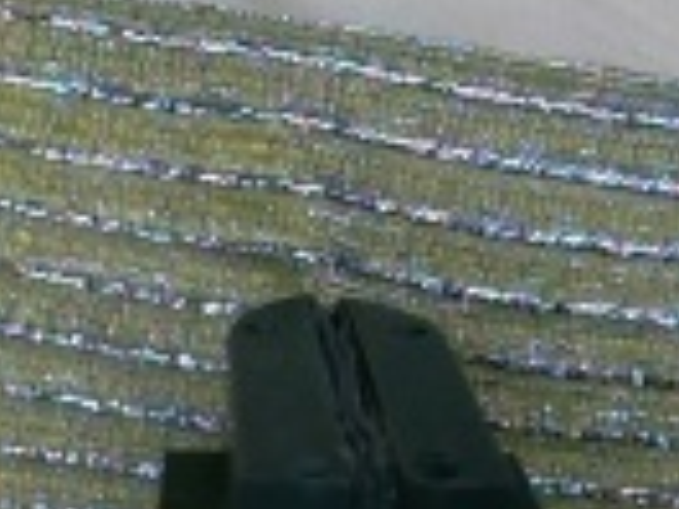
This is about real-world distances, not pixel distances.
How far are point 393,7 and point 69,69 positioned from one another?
8.2 centimetres

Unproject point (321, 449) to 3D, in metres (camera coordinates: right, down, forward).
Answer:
(-0.001, 0.014, 0.081)

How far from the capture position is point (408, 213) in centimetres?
12.9

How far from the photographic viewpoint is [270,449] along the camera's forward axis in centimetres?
8.1

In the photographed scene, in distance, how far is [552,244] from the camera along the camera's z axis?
13.0 cm

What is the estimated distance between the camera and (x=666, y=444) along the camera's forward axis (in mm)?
129

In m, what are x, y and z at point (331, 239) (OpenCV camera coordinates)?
(-0.001, -0.002, 0.128)

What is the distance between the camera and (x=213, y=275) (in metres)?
0.127

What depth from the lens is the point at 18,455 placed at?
12.1 cm

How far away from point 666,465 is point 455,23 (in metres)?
0.094

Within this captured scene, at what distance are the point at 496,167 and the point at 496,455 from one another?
55mm

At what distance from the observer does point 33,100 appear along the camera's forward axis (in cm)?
12.5

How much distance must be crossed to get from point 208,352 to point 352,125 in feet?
0.100

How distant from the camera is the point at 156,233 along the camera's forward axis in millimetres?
127

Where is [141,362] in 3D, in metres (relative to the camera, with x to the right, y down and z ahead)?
(-0.023, 0.012, 0.125)

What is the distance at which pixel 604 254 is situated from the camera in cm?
13.0
